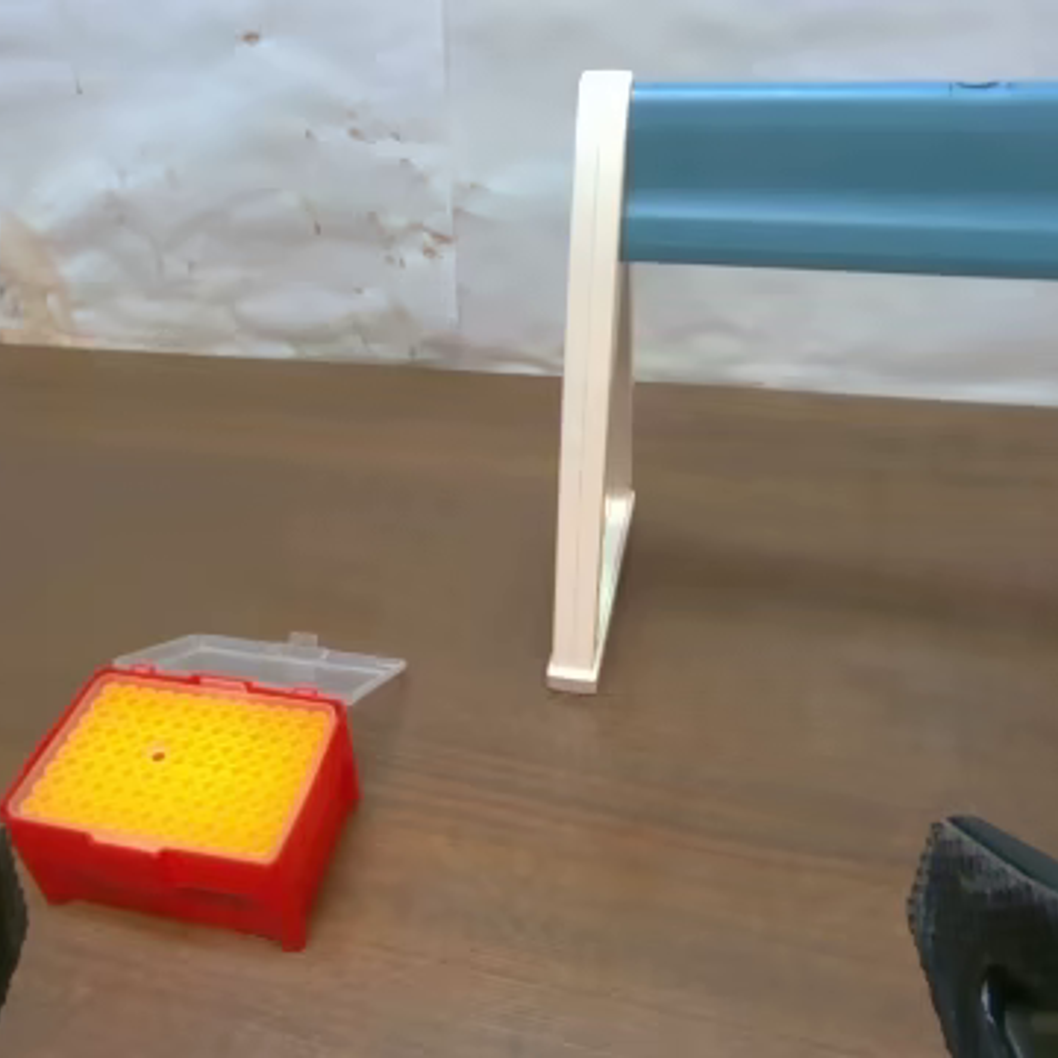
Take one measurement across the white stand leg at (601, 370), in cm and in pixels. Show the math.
True size ~ 28.6 cm
Opposite edges: (585, 692), (617, 73)
Size in the image = sqrt((617 - 585)**2 + (692 - 73)**2) = 620 px
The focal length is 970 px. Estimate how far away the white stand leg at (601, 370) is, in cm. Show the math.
Distance from the camera = focal length * true size / size in the image = 970 * 28.6 / 620 = 44.7 cm
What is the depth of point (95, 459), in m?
0.712
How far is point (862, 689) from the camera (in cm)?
48.5
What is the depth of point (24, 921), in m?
0.103
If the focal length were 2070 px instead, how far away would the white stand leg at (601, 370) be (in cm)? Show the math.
Distance from the camera = focal length * true size / size in the image = 2070 * 28.6 / 620 = 95.5 cm
